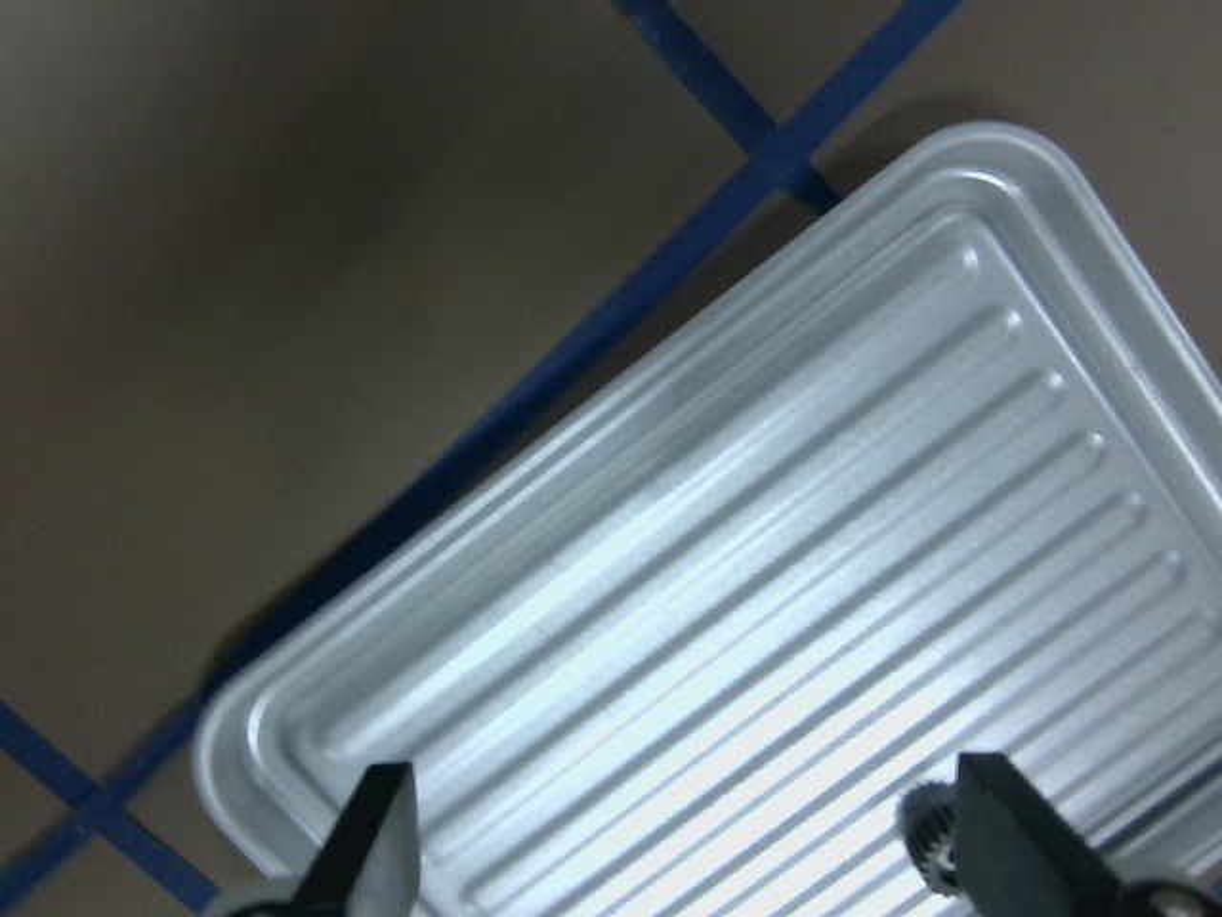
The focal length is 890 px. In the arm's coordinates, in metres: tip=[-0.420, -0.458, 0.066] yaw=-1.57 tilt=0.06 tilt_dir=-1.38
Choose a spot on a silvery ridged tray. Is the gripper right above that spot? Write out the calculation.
Silvery ridged tray: at (766, 574)
Spot straight below the gripper: (644, 653)
Offset right in the picture ≈ 0.032 m
Offset up in the picture ≈ 0.020 m
Picture right, in the arm's axes = (cos(yaw), sin(yaw)) = (cos(-1.57), sin(-1.57)) = (0.001, -1.000)
Picture up, in the arm's axes = (-sin(yaw), cos(yaw)) = (1.000, 0.001)
Move = offset right * picture right + offset up * picture up = 0.032 * (0.001, -1.000) + 0.020 * (1.000, 0.001) = (0.020, -0.032) m
New position = tip + move = (-0.420, -0.458) + (0.020, -0.032) = (-0.400, -0.490) m
Length of the move = sqrt(0.020^2 + (-0.032)^2) = 0.038 m
Lined up (within 0.02 m)? 0.038 >= 0.02, so no
